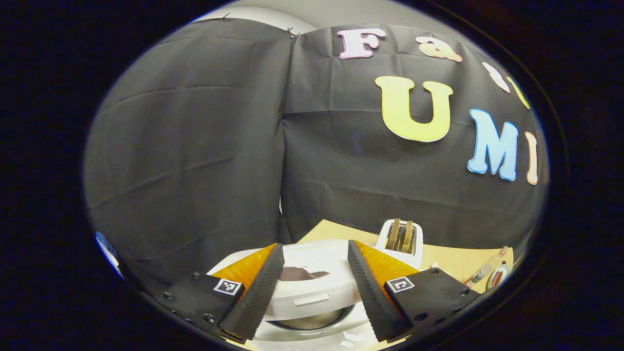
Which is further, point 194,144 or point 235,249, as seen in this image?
point 235,249

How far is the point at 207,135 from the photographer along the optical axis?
537 mm

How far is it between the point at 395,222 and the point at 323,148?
50.1 centimetres

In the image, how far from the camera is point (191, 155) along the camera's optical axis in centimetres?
50.1

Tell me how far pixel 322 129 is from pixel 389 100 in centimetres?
35.6

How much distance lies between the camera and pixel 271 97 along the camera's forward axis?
27.92 inches

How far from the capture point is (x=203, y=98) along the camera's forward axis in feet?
1.536

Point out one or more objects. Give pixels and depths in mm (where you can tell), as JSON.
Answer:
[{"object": "white rice cooker", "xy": [316, 287]}, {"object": "white chopstick holder", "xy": [402, 241], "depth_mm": 341}, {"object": "metal inner pot", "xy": [312, 321]}, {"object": "light wooden counter", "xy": [453, 261]}]

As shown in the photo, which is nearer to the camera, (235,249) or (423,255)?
(423,255)

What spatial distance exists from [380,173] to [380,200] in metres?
0.137

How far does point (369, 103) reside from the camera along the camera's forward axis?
57.6cm

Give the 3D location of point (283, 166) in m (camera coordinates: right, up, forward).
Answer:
(-0.170, 0.075, 0.895)

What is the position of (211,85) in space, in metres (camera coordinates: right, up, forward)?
(-0.459, 0.474, 0.470)

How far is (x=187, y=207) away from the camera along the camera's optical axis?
0.511 m

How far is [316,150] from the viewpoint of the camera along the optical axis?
2.503 feet

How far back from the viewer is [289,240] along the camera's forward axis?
0.992 metres

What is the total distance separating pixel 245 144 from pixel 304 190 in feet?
1.382

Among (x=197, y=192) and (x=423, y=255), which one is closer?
(x=423, y=255)
